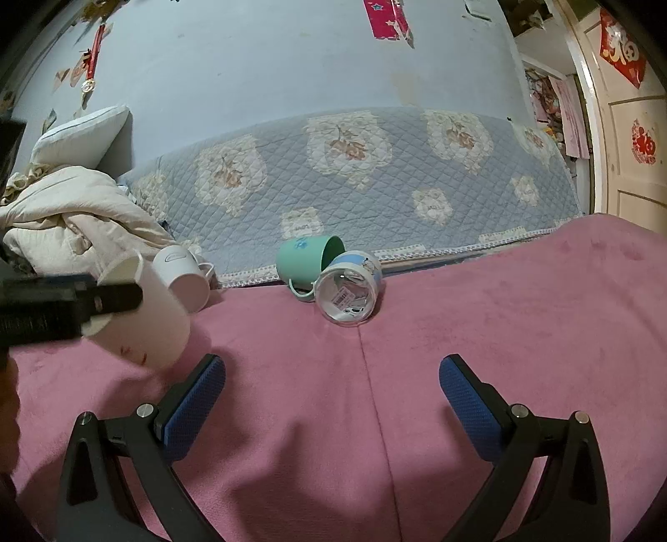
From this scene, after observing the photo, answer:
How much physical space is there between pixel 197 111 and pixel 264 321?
68.5 cm

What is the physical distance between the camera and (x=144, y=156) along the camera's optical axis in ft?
1.959

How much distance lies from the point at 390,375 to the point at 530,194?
62.3 cm

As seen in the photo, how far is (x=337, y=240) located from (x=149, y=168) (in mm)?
615

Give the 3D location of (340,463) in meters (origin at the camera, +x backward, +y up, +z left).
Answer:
(-0.142, -0.123, -0.006)

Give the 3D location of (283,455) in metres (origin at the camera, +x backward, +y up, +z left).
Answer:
(-0.142, -0.117, 0.033)

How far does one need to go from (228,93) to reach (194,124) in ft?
0.445

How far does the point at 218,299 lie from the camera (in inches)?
15.44

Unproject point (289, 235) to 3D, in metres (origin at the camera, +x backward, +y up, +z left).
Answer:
(-0.536, 0.097, 0.091)

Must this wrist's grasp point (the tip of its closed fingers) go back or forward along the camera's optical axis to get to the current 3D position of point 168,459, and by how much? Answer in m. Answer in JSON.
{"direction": "back", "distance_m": 0.074}

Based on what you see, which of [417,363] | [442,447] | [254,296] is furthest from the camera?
[254,296]

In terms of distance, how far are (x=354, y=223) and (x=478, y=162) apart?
14.27 inches

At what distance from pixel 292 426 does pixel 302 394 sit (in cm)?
3.9

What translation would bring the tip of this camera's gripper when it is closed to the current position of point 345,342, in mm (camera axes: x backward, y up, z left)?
(-164, -34, -14)

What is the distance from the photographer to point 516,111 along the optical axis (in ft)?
1.777

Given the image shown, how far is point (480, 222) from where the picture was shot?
0.511m

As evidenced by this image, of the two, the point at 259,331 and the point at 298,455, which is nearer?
the point at 298,455

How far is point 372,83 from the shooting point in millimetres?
551

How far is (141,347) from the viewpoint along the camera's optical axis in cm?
13.5

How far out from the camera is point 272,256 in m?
0.516

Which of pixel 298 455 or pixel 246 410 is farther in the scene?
pixel 246 410

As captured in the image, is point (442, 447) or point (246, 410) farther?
point (246, 410)

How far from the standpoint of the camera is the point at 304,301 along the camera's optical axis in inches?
14.70

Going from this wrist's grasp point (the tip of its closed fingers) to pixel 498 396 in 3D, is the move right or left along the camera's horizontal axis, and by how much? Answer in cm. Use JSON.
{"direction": "right", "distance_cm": 5.8}

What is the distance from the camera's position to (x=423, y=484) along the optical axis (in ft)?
0.384

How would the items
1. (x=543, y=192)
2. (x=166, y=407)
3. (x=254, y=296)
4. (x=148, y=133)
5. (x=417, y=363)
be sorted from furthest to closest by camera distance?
(x=148, y=133) > (x=543, y=192) > (x=254, y=296) > (x=417, y=363) > (x=166, y=407)

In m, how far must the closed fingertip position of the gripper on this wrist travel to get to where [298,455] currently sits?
0.085
